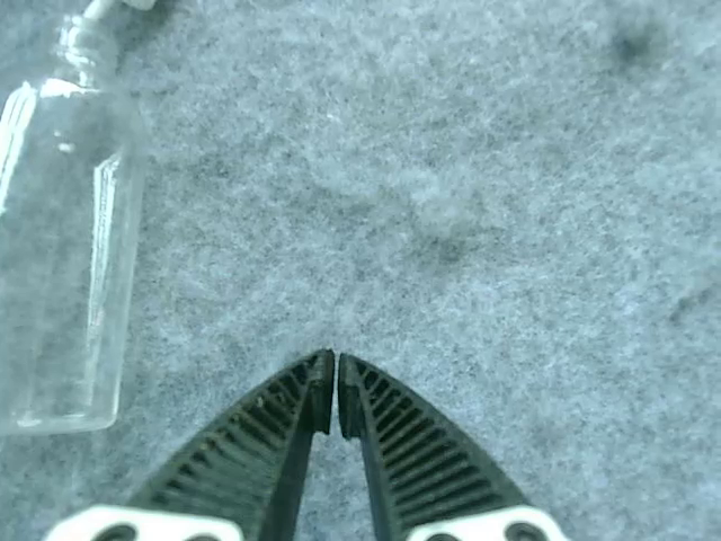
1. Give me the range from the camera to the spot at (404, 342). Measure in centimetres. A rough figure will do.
I'd say 14 cm.
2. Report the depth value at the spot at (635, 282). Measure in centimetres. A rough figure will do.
About 14 cm.
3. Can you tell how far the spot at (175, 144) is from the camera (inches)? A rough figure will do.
Around 6 in.
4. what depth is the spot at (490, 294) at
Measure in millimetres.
Its depth is about 145 mm.
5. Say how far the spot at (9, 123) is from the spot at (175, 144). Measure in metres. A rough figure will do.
About 0.05 m apart.
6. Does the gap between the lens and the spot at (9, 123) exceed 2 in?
yes
